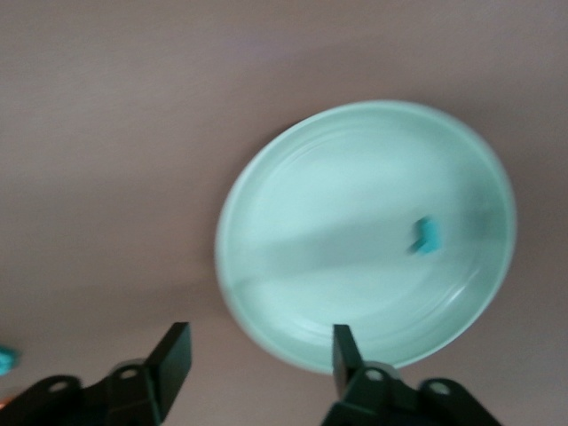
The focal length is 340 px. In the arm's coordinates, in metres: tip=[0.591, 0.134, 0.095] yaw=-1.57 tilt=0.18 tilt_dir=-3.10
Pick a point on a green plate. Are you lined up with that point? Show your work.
Green plate: pixel (266, 265)
Going straight down, the gripper lands at: (269, 259)
Error right in the image ≈ -0.002 m
Error up in the image ≈ -0.004 m
Image right, in the arm's axes = (cos(yaw), sin(yaw)) = (cos(-1.57), sin(-1.57)) = (0.001, -1.000)
Image up, in the arm's axes = (-sin(yaw), cos(yaw)) = (1.000, 0.001)
Move = error right * image right + error up * image up = -0.002 * (0.001, -1.000) + (-0.004) * (1.000, 0.001) = (-0.004, 0.002) m
New position = tip + move = (0.591, 0.134) + (-0.004, 0.002) = (0.587, 0.136) m
Distance to move = sqrt((-0.004)^2 + 0.002^2) = 0.004 m
Lined up (within 0.02 m)? 0.004 < 0.02, so yes
